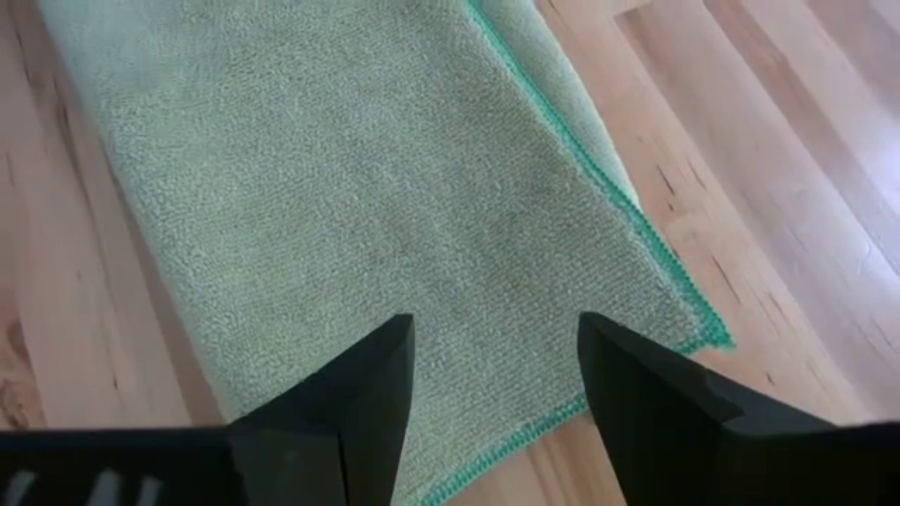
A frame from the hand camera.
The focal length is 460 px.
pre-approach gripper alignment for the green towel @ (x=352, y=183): 5 cm to the left, 2 cm up
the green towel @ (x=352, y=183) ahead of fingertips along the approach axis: 9 cm
